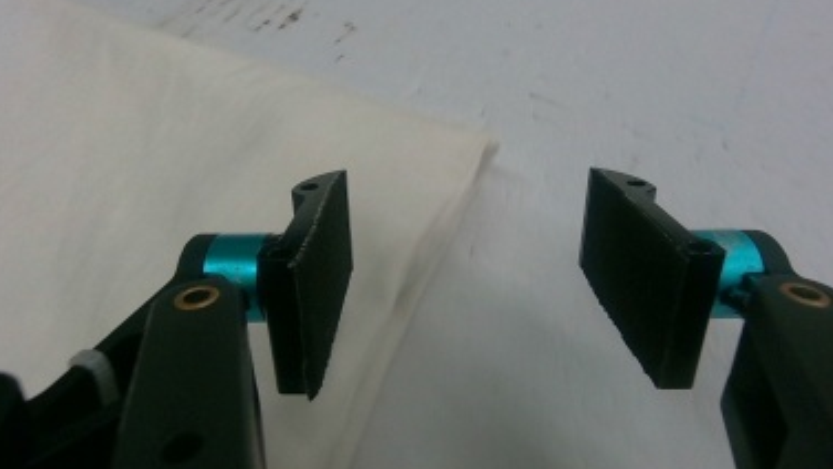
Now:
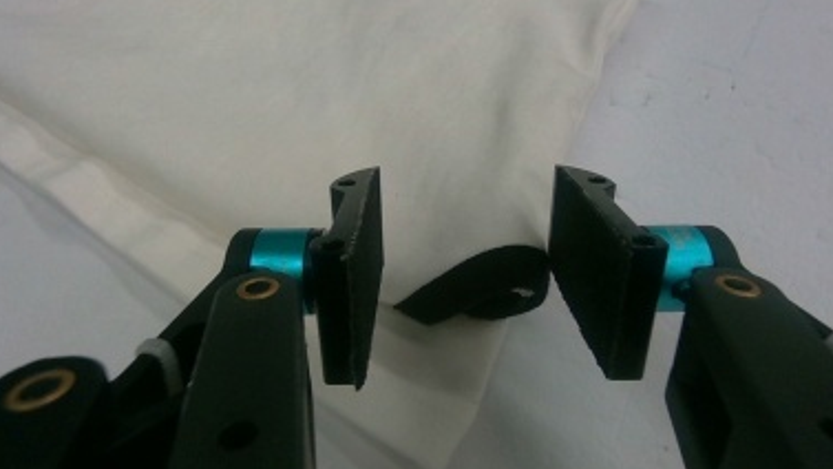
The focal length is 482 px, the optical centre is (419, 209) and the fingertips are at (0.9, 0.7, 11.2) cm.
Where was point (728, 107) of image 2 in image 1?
[720, 170]
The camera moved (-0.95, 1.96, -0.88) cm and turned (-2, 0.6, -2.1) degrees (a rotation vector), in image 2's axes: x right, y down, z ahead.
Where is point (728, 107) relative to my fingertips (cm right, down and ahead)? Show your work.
In image 1: (720, 170)
Lens distortion: small
Without the rotation = (720, 170) rotated by (2, -0.6, 2.1) degrees = (715, 164)
Disparity in y = 164 − 107 = 57 px
Pixels from centre = 164 − 209 = -45 px
Depth = (focal length × move down − pixels from centre × move ahead) / disparity = (482 × 1.96 − (-45) × (-0.88)) / 57 = (944.72 − 39.6) / 57 = 905.12 / 57 = 15.9 cm
Right of the camera = (x − centre x) × depth / focal length = (728 − 419) × 15.9 / 482 = 10.2 cm
Down from the camera = (y − centre y) × depth / focal length = (107 − 209) × 15.9 / 482 = -3.4 cm
Offset = (right, down, depth) − fingertips = (10.2, -3.4, 15.9) − (0.9, 0.7, 11.2) = (9.3, -4.1, 4.7) cm
If I closed now, would that point be between the fingertips? no
